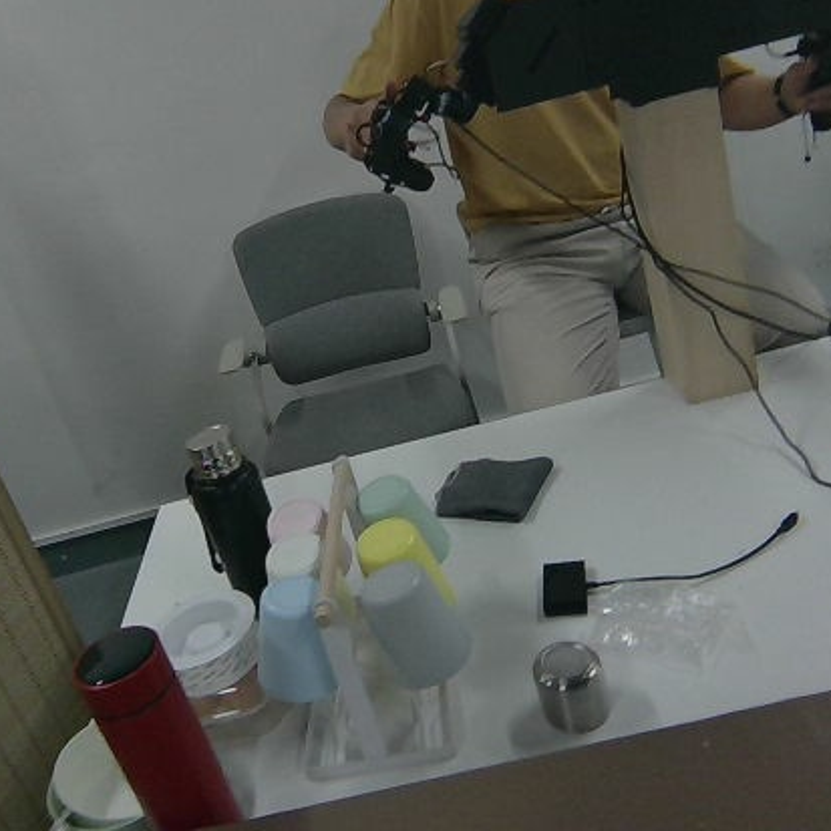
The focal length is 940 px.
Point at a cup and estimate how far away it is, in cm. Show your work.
Position in the image: (423, 630)
Opposite edges: (382, 567), (448, 678)
Size in pixels = sqrt((448 - 382)^2 + (678 - 567)^2) = 129 px
True size ≈ 10.5 cm
Distance from the camera = focal length * true size / size in pixels = 940 * 10.5 / 129 = 76.5 cm
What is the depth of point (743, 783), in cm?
55.2
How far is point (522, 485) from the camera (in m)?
1.12
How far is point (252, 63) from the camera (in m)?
2.31
